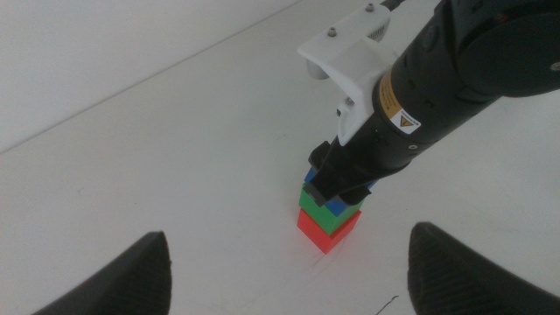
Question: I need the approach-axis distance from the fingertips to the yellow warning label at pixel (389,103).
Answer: 136 mm more.

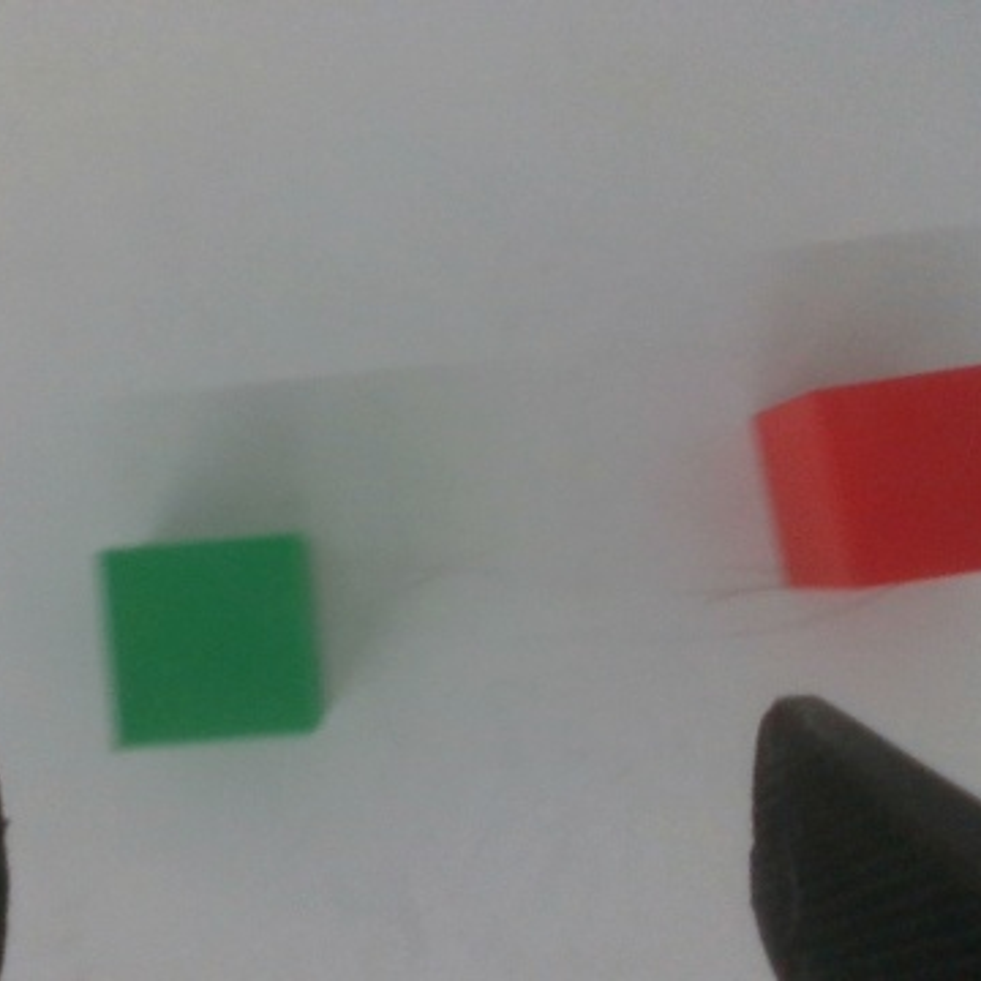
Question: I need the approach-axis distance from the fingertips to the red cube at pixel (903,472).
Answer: 158 mm more.

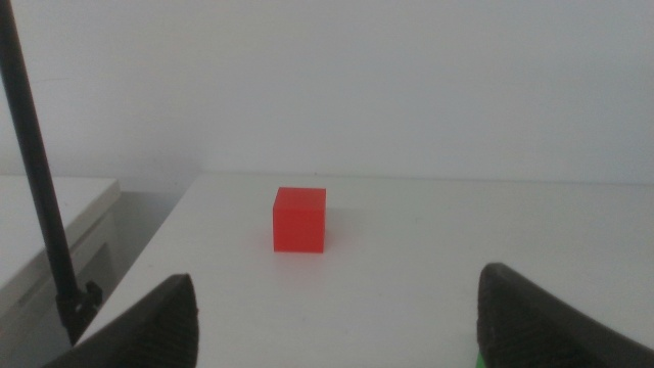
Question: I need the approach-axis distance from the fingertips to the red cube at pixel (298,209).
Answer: 301 mm more.

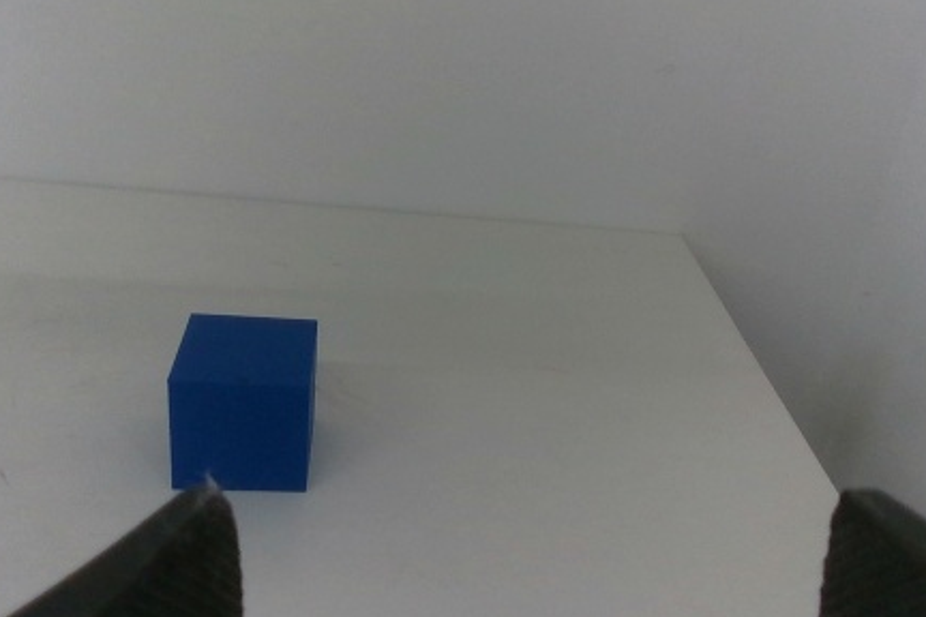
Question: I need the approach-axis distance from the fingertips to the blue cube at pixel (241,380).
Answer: 228 mm more.

